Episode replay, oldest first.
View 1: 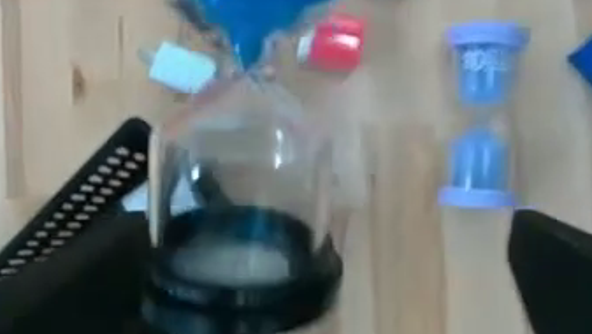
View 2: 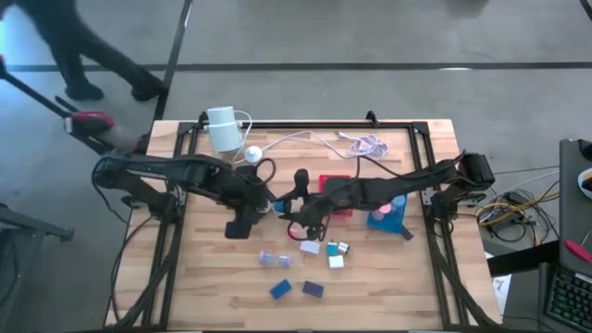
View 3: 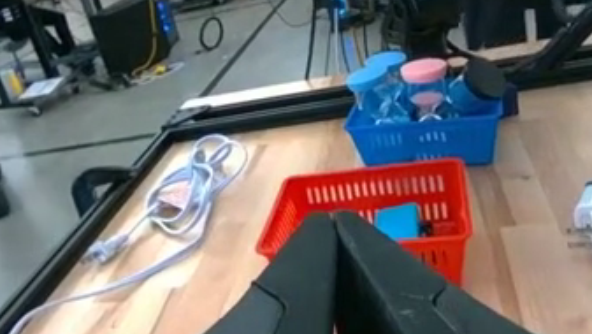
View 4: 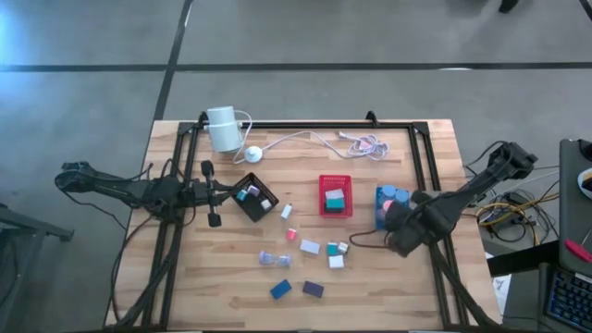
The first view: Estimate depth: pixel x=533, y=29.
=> Approx. 33.6 cm
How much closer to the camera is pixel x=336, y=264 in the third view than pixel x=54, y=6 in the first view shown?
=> 25.3 cm
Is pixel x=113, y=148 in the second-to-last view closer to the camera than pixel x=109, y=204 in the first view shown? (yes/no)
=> No
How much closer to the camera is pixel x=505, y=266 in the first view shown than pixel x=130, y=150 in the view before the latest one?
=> 277.9 cm
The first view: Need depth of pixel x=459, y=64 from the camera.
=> Approx. 31.3 cm
